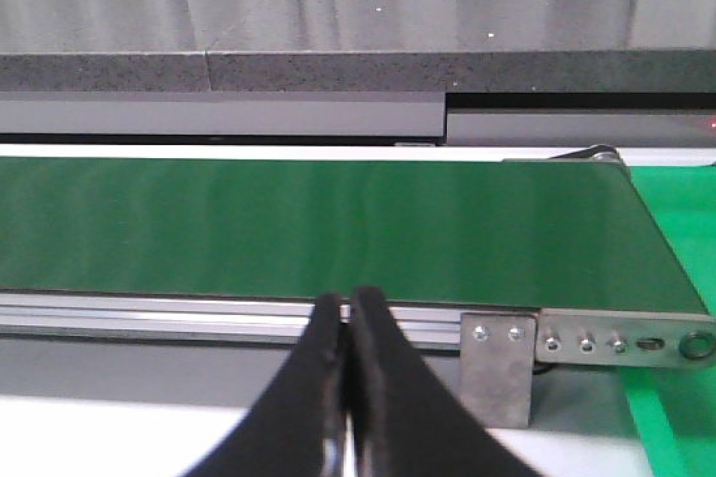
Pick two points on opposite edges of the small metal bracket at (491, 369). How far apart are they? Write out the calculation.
Real size ≈ 3.2 cm
Endpoints: (461, 367), (531, 372)
Size in pixels = √((531 − 461)² + (372 − 367)²) = 70 px
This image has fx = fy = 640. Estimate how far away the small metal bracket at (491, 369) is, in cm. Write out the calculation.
Depth = focal length × real size ÷ size in pixels = 640 × 3.2 ÷ 70 = 29.3 cm
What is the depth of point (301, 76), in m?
0.585
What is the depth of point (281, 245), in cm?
34.9
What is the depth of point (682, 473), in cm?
25.8
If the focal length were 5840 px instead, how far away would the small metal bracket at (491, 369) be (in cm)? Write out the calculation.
Depth = focal length × real size ÷ size in pixels = 5840 × 3.2 ÷ 70 = 267.0 cm
